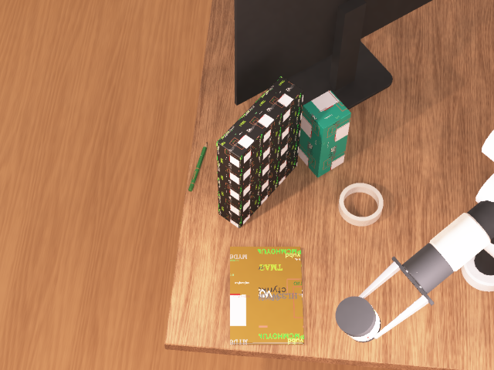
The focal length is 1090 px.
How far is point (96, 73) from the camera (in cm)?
352.8
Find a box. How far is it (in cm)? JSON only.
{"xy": [258, 151], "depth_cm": 213.6}
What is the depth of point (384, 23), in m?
2.44
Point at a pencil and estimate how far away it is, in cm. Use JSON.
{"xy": [197, 168], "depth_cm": 237.4}
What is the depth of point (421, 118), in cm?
245.9
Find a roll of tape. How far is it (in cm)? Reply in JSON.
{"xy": [365, 190], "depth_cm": 234.4}
